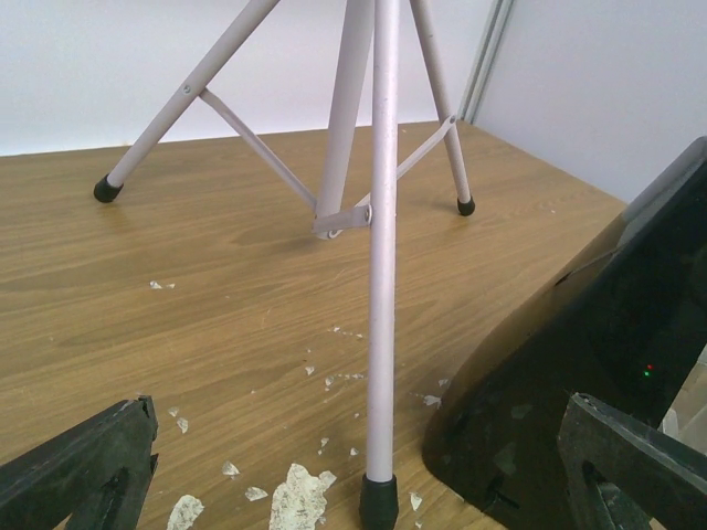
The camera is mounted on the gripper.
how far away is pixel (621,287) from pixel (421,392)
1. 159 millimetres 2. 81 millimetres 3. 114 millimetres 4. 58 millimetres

1

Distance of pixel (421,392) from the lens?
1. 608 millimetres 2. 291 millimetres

2

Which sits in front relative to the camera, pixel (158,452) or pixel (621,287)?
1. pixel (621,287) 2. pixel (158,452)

1

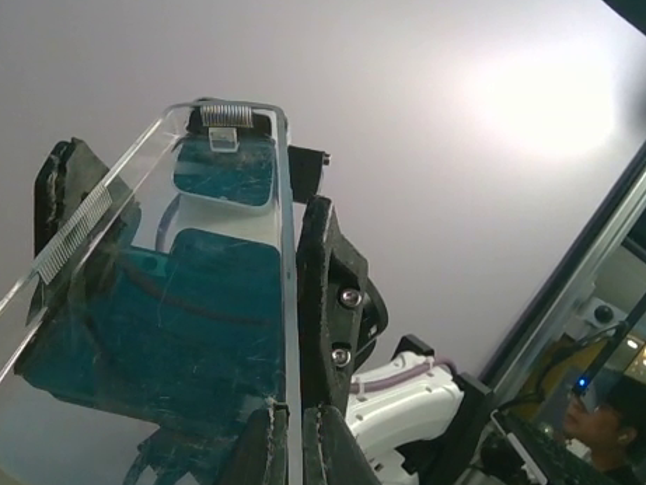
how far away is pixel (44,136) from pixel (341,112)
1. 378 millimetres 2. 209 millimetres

1

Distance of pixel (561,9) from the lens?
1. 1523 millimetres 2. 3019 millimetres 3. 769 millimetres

3

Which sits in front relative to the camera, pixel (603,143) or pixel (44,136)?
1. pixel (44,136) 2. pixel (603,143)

1

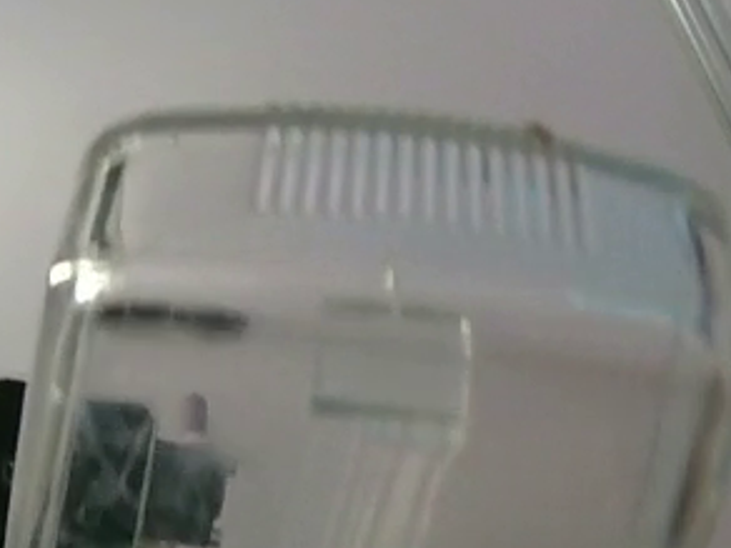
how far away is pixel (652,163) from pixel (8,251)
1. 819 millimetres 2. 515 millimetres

2

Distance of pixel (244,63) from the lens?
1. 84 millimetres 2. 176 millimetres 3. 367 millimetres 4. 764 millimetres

4

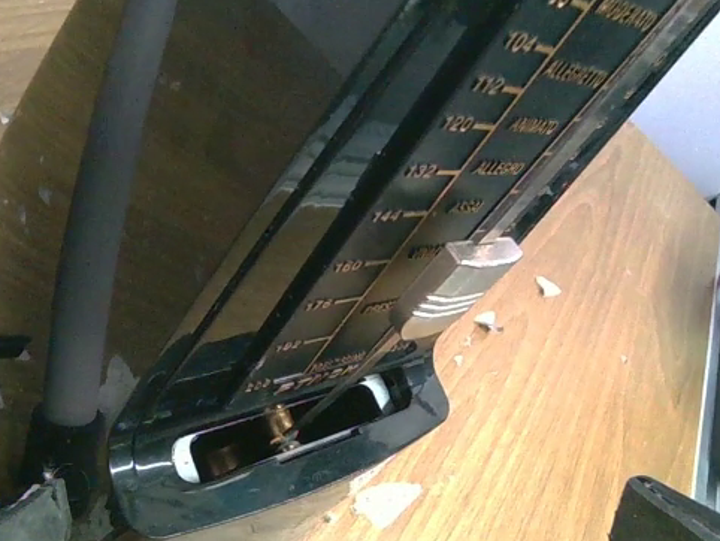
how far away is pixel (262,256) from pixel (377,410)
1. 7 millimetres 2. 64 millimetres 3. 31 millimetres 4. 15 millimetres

2

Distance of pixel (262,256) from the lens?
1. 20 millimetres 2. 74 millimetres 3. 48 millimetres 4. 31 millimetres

2

